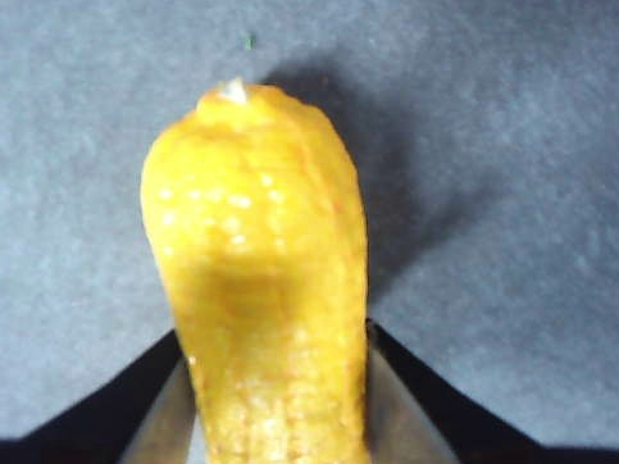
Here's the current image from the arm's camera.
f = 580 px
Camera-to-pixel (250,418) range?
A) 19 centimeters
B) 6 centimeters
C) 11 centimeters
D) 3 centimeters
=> C)
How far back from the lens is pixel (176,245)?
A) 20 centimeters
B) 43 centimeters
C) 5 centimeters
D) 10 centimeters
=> D)
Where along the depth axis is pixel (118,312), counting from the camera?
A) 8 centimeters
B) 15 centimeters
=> B)
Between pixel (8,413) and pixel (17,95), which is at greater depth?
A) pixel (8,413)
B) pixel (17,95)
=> A)
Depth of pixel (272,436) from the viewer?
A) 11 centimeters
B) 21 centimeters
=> A)
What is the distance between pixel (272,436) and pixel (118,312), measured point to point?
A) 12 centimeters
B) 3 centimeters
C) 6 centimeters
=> C)
